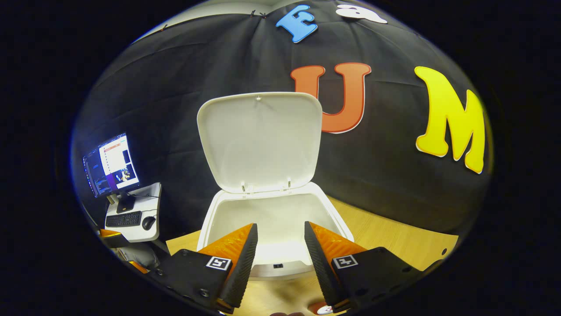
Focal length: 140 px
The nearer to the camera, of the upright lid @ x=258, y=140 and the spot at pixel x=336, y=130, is the upright lid @ x=258, y=140.
